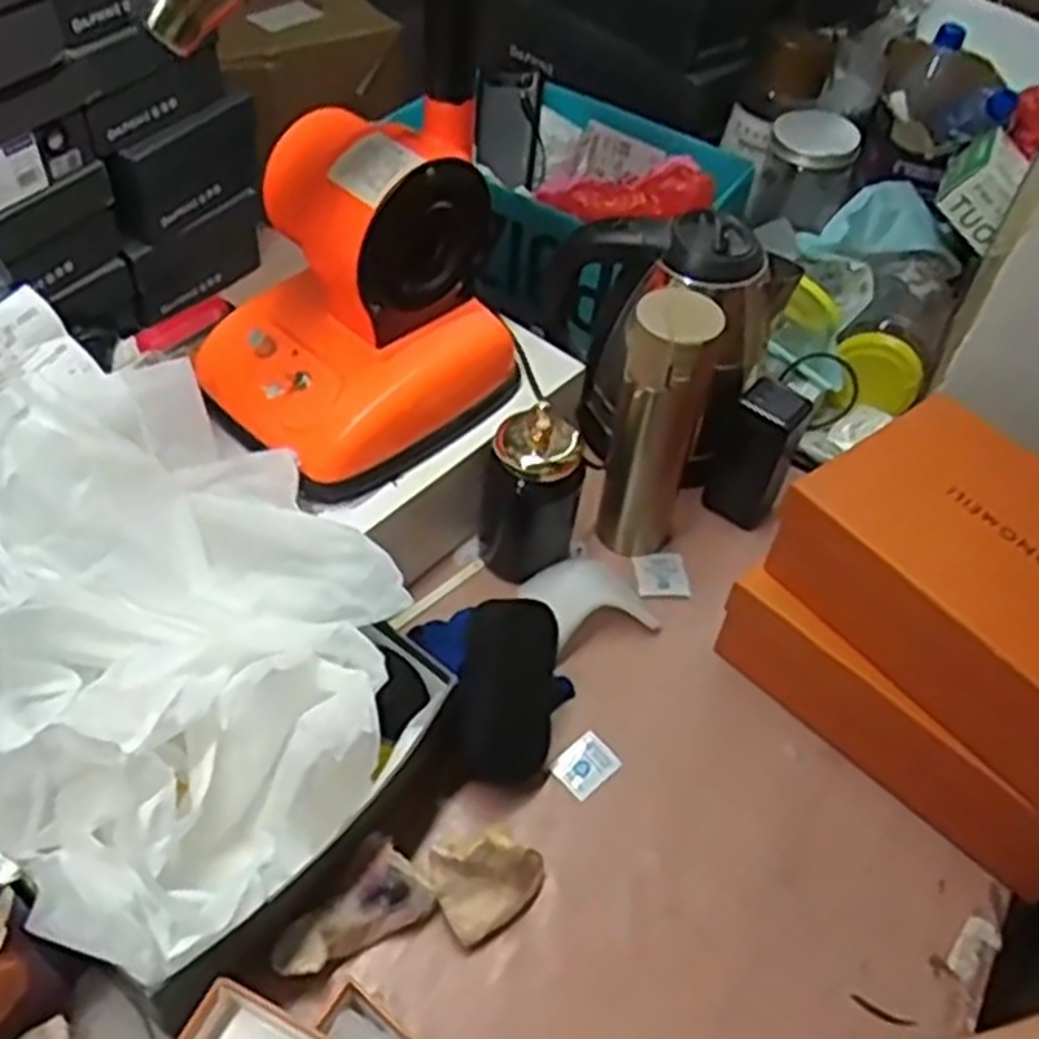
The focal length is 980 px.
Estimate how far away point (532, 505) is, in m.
0.756
